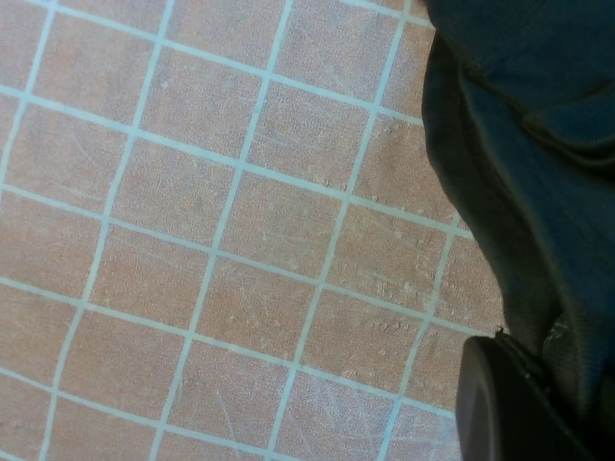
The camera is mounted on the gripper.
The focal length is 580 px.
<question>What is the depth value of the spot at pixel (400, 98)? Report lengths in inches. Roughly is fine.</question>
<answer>The camera is 10 inches from the spot at pixel (400, 98).</answer>
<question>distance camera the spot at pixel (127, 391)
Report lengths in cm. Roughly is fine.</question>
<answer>The spot at pixel (127, 391) sits about 25 centimeters away.</answer>
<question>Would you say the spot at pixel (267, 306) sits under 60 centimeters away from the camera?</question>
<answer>yes</answer>
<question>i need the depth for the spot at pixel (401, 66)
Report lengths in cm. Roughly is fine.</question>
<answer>Estimated at 25 centimeters.</answer>
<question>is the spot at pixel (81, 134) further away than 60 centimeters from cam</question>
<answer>no</answer>
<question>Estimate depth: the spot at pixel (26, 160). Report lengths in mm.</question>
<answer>Its depth is about 250 millimeters.</answer>
